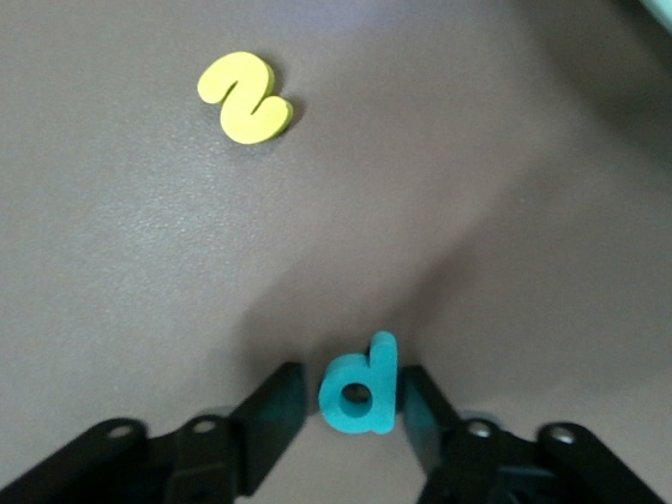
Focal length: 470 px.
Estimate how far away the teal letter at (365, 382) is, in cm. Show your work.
Physical size ≈ 2.3 cm
Edges: (323, 382), (396, 382)
Size in the image = 396 - 323 = 73 px
Depth = focal length · physical size / size in the image = 470 · 2.3 / 73 = 14.8 cm
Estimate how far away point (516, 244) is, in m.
0.142
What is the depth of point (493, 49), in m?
0.131
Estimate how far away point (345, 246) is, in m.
0.143
